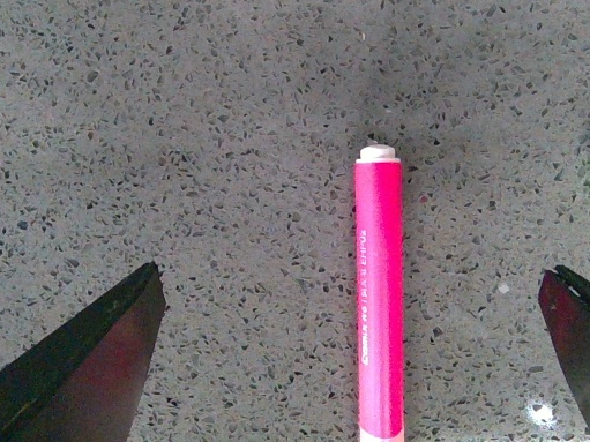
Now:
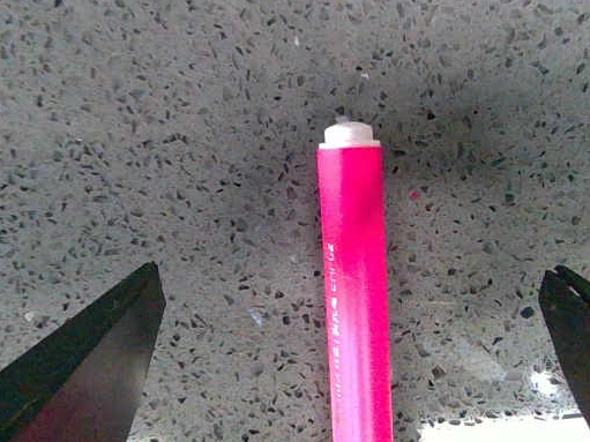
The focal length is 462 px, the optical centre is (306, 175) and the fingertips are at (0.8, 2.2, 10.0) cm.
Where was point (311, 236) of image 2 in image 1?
[347, 226]
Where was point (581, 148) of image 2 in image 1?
[544, 169]
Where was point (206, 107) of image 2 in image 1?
[273, 130]
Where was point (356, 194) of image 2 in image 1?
[383, 197]
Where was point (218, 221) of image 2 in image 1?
[279, 213]
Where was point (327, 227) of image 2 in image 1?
[360, 221]
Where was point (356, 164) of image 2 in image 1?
[382, 174]
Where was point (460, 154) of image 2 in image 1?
[456, 170]
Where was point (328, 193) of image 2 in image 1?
[362, 194]
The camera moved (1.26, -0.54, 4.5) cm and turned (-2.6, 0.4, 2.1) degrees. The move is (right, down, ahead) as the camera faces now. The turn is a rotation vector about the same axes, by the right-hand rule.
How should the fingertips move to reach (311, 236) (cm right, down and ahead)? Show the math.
In image 1: (347, 226)
Lens distortion: small
Corrected for the turn = (347, 226) rotated by (2.6, -0.4, -2.1) degrees = (345, 203)
Disparity in x = 345 − 311 = 34 px
Pixels from centre = 345 − 306 = 39 px
Depth = (focal length × move right − pixels from centre × move ahead) / disparity = (462 × 1.26 − 39 × 4.5) / 34 = (582.12 − 175.5) / 34 = 406.62 / 34 = 12.0 cm
Right of the camera = (x − centre x) × depth / focal length = (311 − 306) × 12.0 / 462 = 0.1 cm
Down from the camera = (y − centre y) × depth / focal length = (236 − 175) × 12.0 / 462 = 1.6 cm
Offset = (right, down, depth) − fingertips = (0.1, 1.6, 12.0) − (0.8, 2.2, 10.0) = (-0.7, -0.6, 2.0) cm
Between the fingers? no
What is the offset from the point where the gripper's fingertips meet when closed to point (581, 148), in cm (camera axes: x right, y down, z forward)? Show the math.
In image 1: (544, 169)
Lens distortion: small
Corrected for the turn = (544, 169) rotated by (2.6, -0.4, -2.1) degrees = (540, 139)
Disparity in x = 540 − 581 = -41 px
Pixels from centre = 540 − 306 = 234 px
Depth = (focal length × move right − pixels from centre × move ahead) / disparity = (462 × 1.26 − 234 × 4.5) / (-41) = (582.12 − 1053) / (-41) = -470.88 / (-41) = 11.5 cm
Right of the camera = (x − centre x) × depth / focal length = (581 − 306) × 11.5 / 462 = 6.8 cm
Down from the camera = (y − centre y) × depth / focal length = (148 − 175) × 11.5 / 462 = -0.7 cm
Offset = (right, down, depth) − fingertips = (6.8, -0.7, 11.5) − (0.8, 2.2, 10.0) = (6.0, -2.9, 1.5) cm
Between the fingers? no
